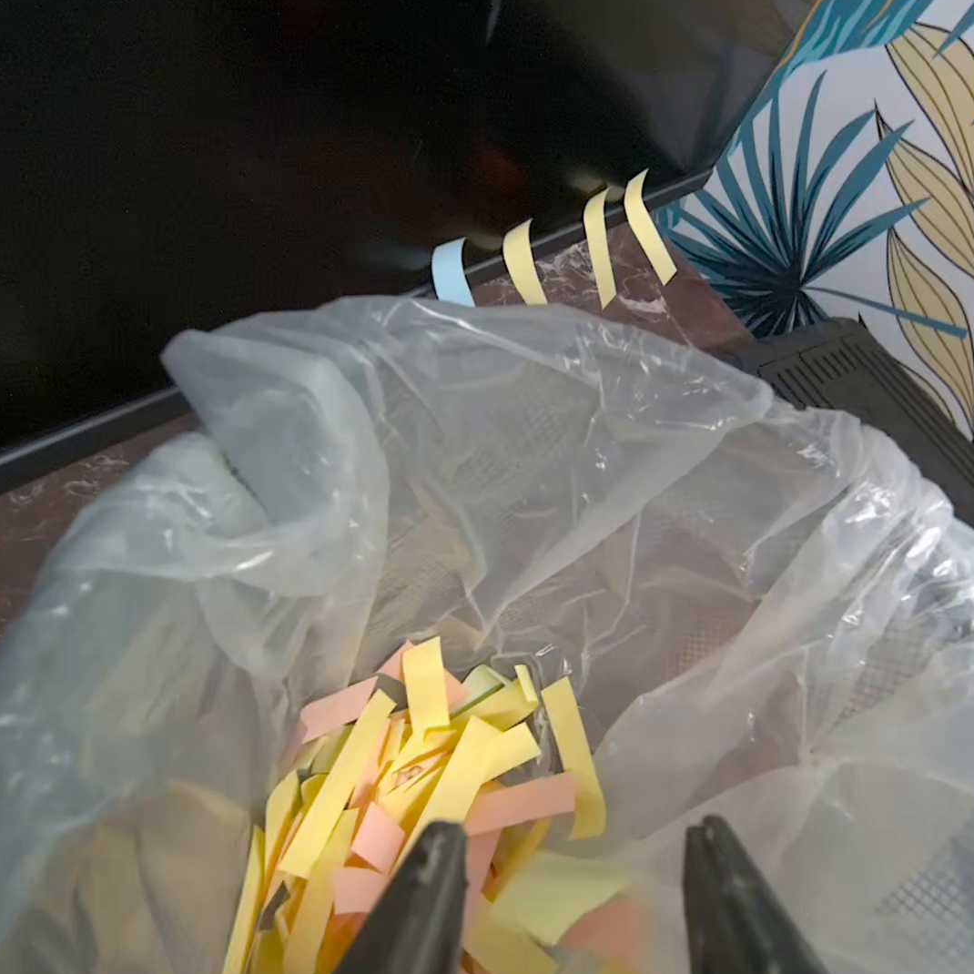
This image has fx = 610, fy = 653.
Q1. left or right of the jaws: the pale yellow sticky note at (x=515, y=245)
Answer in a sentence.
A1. To reach the pale yellow sticky note at (x=515, y=245), the hand has to go left.

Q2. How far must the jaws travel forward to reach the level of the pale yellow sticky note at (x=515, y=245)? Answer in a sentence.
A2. The fingertips would draw level with the pale yellow sticky note at (x=515, y=245) after a forward move of 29.4 cm.

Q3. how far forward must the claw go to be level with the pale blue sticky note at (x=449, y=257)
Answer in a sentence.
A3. Projected onto the approach axis, the distance from the fingertips to the pale blue sticky note at (x=449, y=257) comes to 24.8 cm.

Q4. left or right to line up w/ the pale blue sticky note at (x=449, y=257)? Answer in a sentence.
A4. The pale blue sticky note at (x=449, y=257) lies to the gripper's left.

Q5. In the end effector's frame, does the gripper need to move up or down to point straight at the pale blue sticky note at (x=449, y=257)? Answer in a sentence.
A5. For pointing at the pale blue sticky note at (x=449, y=257), the required vertical shift in the gripper's frame is up.

